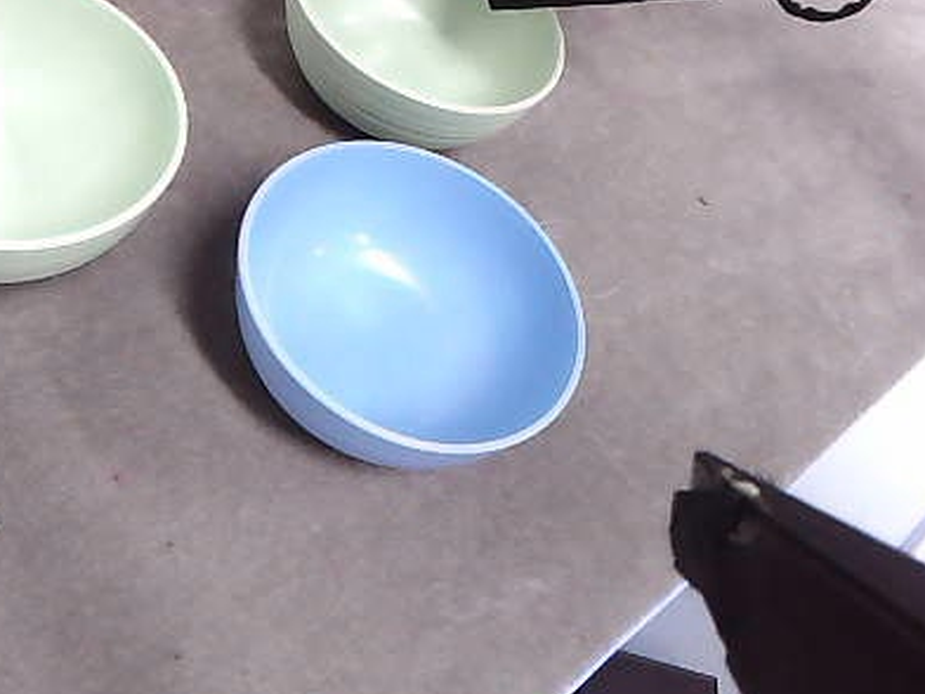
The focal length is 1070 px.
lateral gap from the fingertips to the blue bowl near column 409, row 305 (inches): 1.4 right
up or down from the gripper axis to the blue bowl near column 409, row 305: down
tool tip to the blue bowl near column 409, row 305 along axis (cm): 30.3
